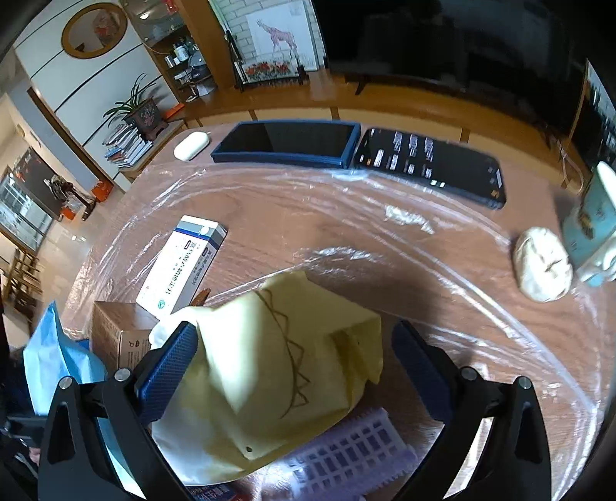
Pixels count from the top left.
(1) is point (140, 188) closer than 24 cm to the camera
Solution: no
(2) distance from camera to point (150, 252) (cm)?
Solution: ~23.4 cm
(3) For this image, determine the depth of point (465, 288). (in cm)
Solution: ~13.4 cm
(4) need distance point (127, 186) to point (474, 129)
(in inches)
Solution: ~82.4 in
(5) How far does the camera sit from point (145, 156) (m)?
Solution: ~1.186 m
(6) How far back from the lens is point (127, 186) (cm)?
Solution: ~137.7 cm
